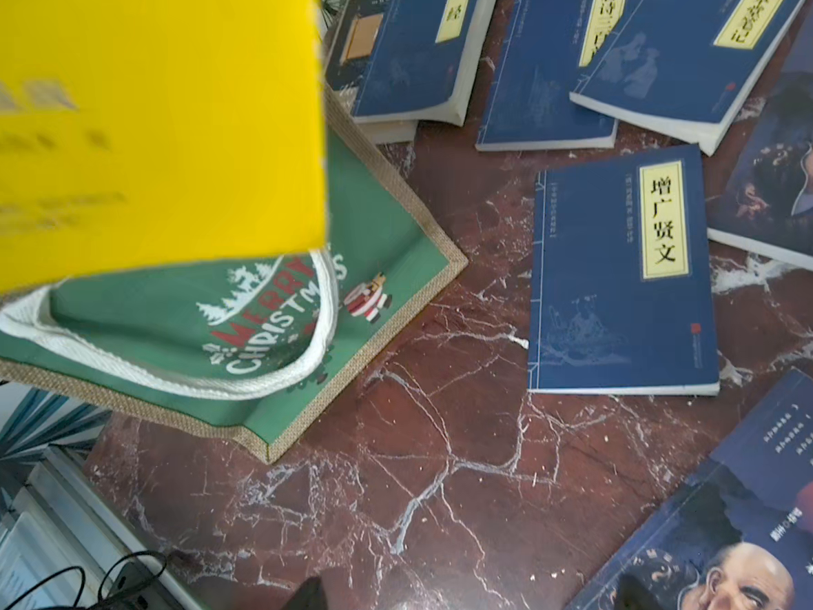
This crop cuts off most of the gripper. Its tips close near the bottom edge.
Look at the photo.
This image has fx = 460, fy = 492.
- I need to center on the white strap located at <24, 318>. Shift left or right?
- From what I can see, left.
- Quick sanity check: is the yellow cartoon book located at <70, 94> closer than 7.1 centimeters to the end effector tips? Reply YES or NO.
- NO.
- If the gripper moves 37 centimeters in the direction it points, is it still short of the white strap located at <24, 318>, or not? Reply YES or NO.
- NO.
